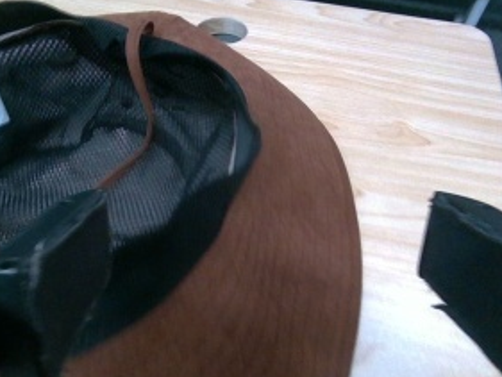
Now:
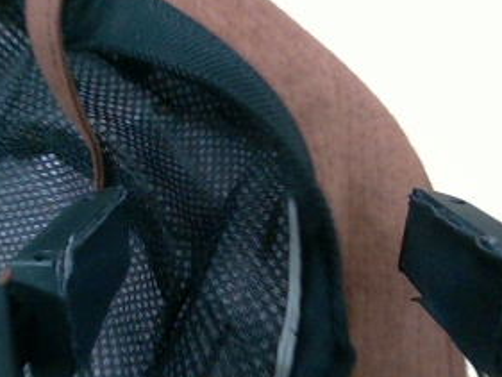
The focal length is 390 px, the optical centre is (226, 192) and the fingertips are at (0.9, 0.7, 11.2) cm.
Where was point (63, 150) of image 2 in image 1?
[127, 125]
